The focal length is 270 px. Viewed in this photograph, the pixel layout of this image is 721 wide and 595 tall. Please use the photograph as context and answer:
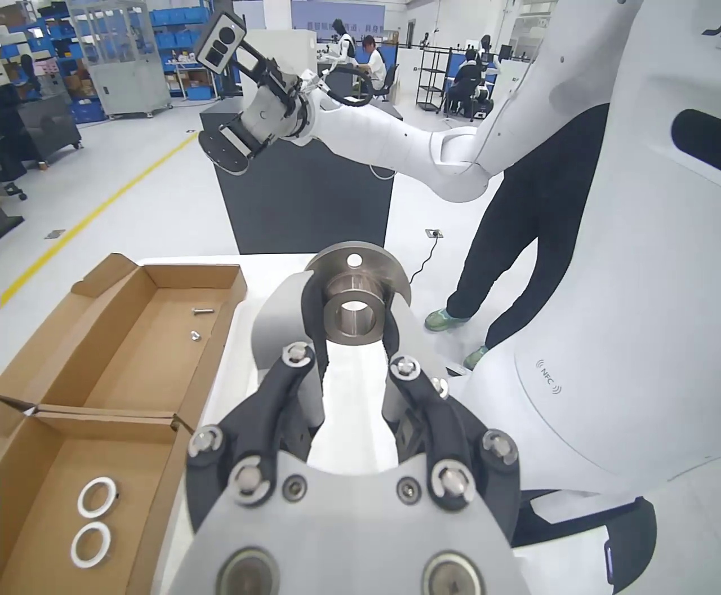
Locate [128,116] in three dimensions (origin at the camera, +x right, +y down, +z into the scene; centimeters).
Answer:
(-393.7, -324.2, 440.0)

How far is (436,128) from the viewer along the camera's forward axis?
4339 millimetres

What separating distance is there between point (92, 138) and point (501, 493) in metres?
5.684

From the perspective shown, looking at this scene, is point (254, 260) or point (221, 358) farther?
point (254, 260)

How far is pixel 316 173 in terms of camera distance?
1.085 metres

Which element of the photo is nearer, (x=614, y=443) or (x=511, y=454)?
(x=511, y=454)

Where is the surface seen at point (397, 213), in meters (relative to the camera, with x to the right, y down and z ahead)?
(0.402, -0.776, 2.367)

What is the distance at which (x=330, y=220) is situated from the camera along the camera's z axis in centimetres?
125.0

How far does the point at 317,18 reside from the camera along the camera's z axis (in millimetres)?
5033

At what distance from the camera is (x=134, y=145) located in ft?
11.000

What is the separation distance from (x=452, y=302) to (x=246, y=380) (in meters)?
1.151

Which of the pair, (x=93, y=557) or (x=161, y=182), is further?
(x=161, y=182)

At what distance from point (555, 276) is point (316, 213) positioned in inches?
37.57

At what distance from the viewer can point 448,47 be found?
5162 millimetres

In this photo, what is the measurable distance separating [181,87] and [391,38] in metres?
4.426

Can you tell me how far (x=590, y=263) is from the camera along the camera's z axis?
9.10 inches

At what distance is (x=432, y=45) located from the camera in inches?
209.00

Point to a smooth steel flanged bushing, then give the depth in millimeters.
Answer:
[355,264], 131 millimeters
